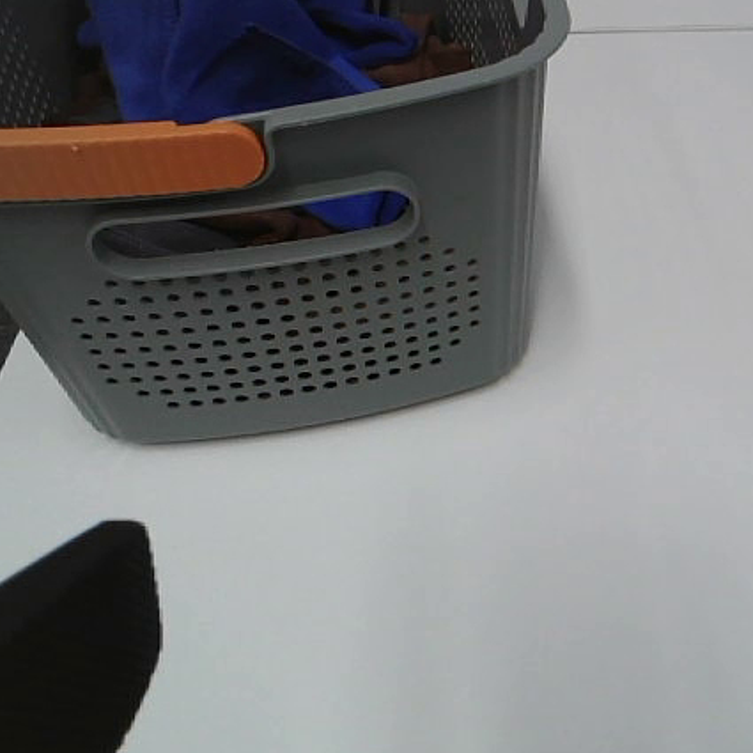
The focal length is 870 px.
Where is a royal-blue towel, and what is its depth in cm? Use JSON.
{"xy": [247, 38], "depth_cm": 45.8}
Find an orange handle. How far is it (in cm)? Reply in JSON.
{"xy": [105, 158], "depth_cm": 28.9}
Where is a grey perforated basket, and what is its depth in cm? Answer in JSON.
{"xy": [300, 319], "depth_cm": 37.5}
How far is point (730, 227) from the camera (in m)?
0.546
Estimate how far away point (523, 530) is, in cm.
40.7
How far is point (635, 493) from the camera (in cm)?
42.0
